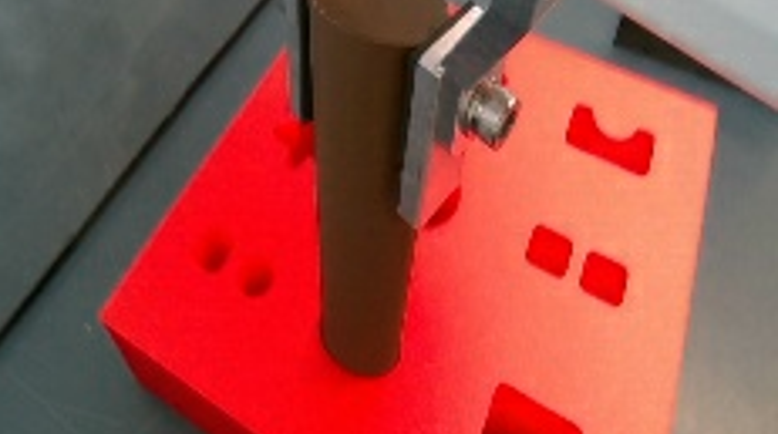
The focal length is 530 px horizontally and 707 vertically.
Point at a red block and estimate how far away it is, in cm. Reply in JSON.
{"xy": [254, 317], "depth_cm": 23.4}
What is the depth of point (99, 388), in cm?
27.6
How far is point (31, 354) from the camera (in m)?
0.287
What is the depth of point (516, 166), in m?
0.265
